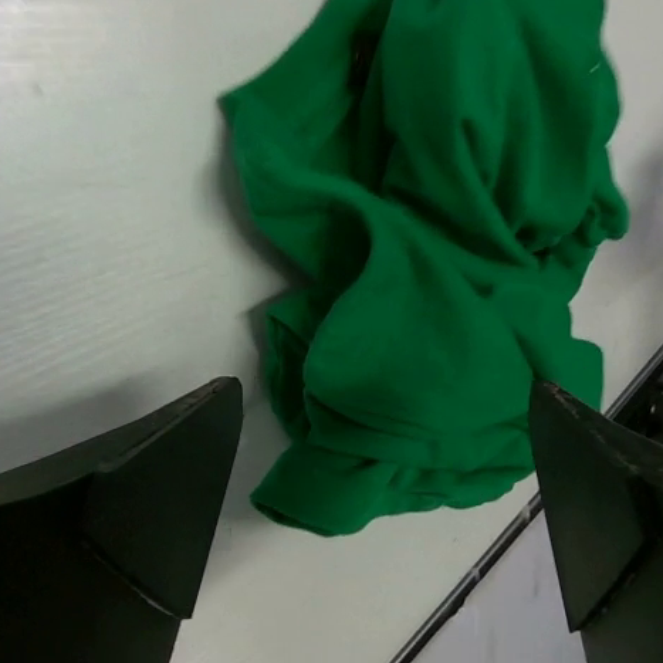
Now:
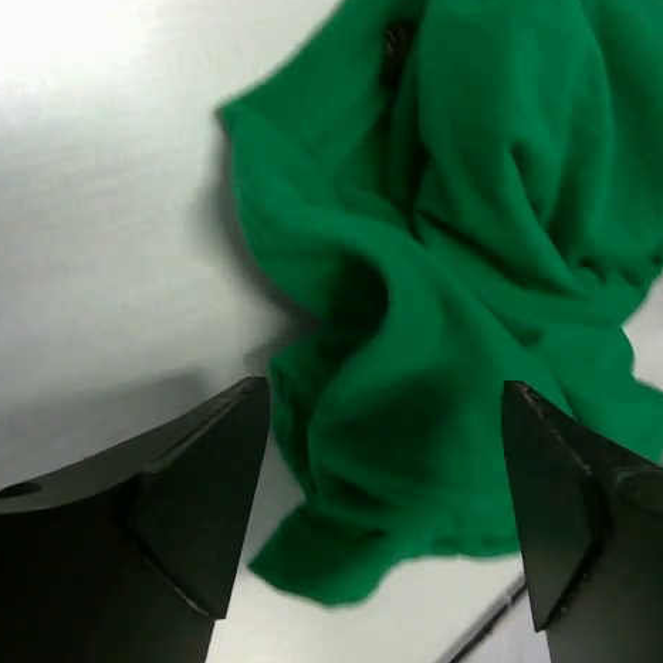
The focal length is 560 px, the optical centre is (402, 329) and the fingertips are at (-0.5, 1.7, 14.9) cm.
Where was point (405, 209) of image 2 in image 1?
[374, 185]
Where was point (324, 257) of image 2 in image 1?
[318, 212]
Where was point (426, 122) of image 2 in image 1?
[390, 111]
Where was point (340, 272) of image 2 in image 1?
[330, 227]
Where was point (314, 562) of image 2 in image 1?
[310, 493]
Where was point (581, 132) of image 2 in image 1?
[515, 121]
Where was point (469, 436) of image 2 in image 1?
[438, 369]
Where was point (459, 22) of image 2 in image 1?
[413, 31]
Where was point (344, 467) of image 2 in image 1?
[336, 402]
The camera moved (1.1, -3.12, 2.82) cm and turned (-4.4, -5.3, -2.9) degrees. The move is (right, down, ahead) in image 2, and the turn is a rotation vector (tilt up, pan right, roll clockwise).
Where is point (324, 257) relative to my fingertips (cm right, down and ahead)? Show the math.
In image 1: (318, 212)
Lens distortion: small
With the camera's turn undone = (318, 212) rotated by (4.4, 5.3, 2.9) degrees = (376, 165)
Shift in y = 165 - 257 = -92 px
Pixels from centre = 165 - 329 = -164 px
Depth = (focal length · move down - pixels from centre · move ahead) / shift = (560 · (-3.12) - (-164) · 2.82) / (-92) = (-1747.2 - (-462.48)) / (-92) = -1284.72 / (-92) = 14.0 cm
Right of the camera = (x - centre x) · depth / focal length = (324 - 402) · 14.0 / 560 = -1.9 cm
Down from the camera = (y - centre y) · depth / focal length = (257 - 329) · 14.0 / 560 = -1.8 cm
Offset = (right, down, depth) - fingertips = (-1.9, -1.8, 14.0) - (-0.5, 1.7, 14.9) = (-1.4, -3.5, -0.9) cm
Between the fingers? no
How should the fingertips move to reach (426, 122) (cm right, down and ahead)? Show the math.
In image 1: (390, 111)
Lens distortion: small
With the camera's turn undone = (390, 111) rotated by (4.4, 5.3, 2.9) degrees = (455, 60)
Shift in y = 60 - 122 = -62 px
Pixels from centre = 60 - 329 = -269 px
Depth = (focal length · move down - pixels from centre · move ahead) / shift = (560 · (-3.12) - (-269) · 2.82) / (-62) = (-1747.2 - (-758.58)) / (-62) = -988.62 / (-62) = 15.9 cm
Right of the camera = (x - centre x) · depth / focal length = (426 - 402) · 15.9 / 560 = 0.7 cm
Down from the camera = (y - centre y) · depth / focal length = (122 - 329) · 15.9 / 560 = -5.9 cm
Offset = (right, down, depth) - fingertips = (0.7, -5.9, 15.9) - (-0.5, 1.7, 14.9) = (1.2, -7.6, 1.0) cm
Between the fingers? no
